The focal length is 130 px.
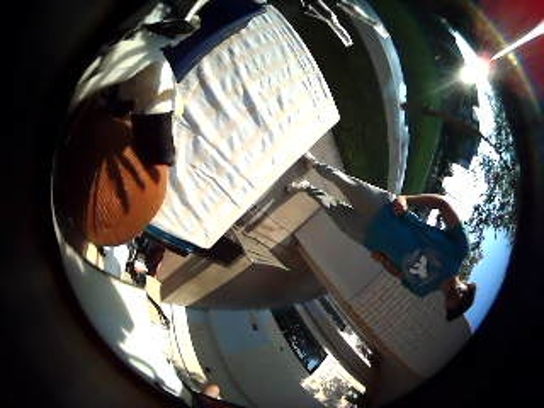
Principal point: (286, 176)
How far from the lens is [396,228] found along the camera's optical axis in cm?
48.4

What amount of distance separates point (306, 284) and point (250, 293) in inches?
76.56

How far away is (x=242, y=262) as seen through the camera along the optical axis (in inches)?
64.59

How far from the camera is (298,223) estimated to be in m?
1.803

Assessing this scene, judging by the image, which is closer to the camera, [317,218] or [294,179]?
[294,179]

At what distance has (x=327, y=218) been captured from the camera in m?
1.740

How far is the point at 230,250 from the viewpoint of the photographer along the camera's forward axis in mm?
854

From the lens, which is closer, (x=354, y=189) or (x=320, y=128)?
(x=320, y=128)

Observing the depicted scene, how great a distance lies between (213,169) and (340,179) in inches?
34.97

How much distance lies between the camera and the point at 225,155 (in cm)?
31.7

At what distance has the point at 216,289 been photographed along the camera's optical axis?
5.595 ft

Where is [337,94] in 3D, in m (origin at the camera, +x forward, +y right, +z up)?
(1.181, 0.610, 1.052)

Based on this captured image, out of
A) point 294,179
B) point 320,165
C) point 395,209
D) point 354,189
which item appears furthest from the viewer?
point 294,179

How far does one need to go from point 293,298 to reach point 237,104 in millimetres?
5110

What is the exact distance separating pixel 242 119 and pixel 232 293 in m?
2.919

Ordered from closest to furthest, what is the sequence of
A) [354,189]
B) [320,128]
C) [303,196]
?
[320,128], [354,189], [303,196]

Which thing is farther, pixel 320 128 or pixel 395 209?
pixel 395 209

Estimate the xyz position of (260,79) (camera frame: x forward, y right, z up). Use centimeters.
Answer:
(26.7, -5.9, 28.2)

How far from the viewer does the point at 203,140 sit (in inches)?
10.76

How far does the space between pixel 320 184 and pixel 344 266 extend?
3.428 feet

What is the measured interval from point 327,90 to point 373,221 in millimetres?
693

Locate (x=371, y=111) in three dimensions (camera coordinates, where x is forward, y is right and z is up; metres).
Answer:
(1.516, 1.335, 1.153)

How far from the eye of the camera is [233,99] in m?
0.264
